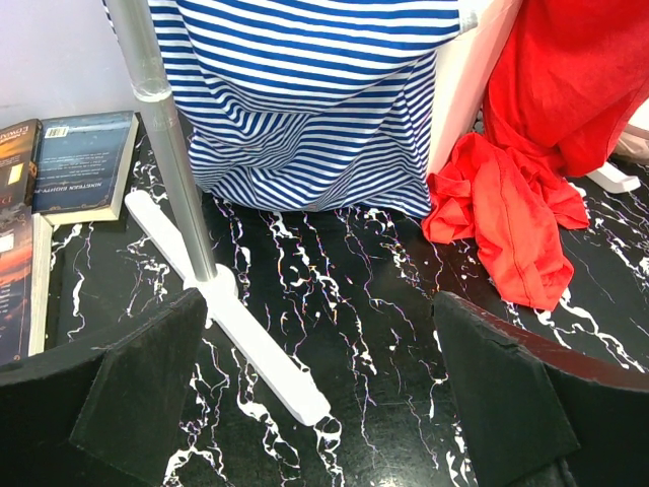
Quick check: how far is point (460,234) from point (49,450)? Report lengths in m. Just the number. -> 0.508
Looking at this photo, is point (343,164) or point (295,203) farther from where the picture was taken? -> point (295,203)
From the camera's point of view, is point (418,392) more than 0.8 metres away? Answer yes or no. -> no
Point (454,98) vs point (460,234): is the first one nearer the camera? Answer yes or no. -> yes
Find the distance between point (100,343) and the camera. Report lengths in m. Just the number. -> 0.088
